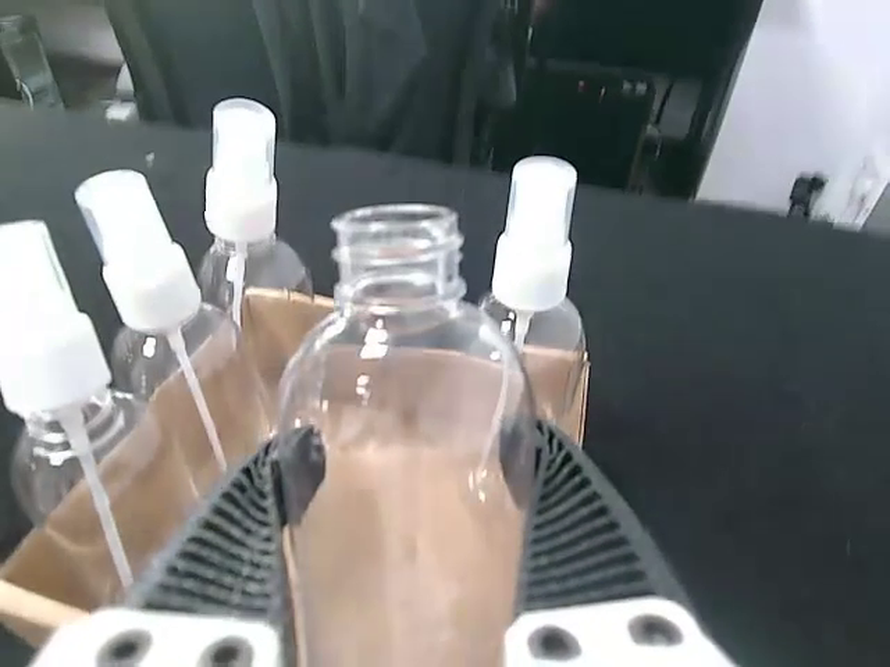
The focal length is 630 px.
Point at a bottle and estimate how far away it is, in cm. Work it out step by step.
Pixel: (409, 485)
Edge pixels: (278, 435), (534, 435)
Size in the image = 534 - 278 = 256 px
Physical size ≈ 4.6 cm
Distance from the camera = focal length × physical size / size in the image = 630 × 4.6 / 256 = 11.3 cm
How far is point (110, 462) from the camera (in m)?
0.17
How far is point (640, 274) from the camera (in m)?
0.38
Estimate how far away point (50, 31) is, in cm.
219.1
